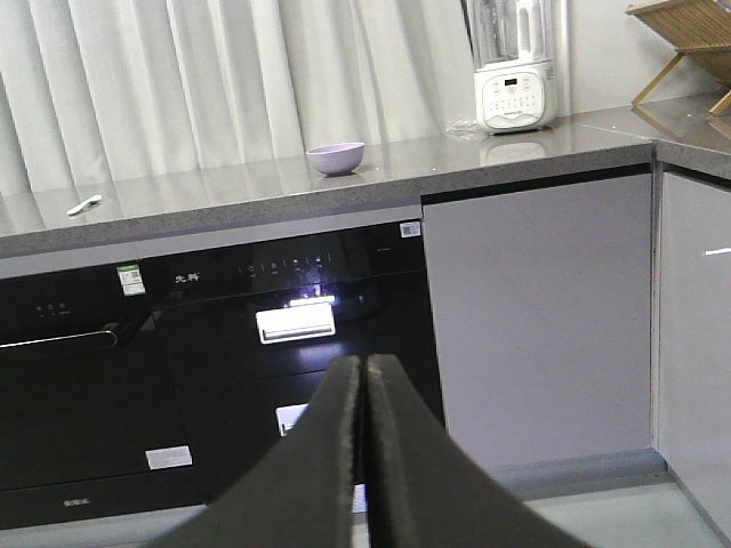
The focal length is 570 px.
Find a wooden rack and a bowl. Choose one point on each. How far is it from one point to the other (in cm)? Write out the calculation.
Wooden rack: at (685, 35), depth ≈ 144.9 cm
Bowl: at (335, 158), depth ≈ 126.3 cm
Difference in the image plane ≈ 93.8 cm
Depth difference = 144.9 - 126.3 = 18.6 cm
Total distance = sqrt(difference in the image plane^2 + depth difference^2) = sqrt(93.8^2 + 18.6^2) = 95.6 cm
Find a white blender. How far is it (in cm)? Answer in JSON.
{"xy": [515, 67], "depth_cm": 141.0}
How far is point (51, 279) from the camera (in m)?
1.178
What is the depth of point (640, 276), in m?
1.184
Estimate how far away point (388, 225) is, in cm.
117.3
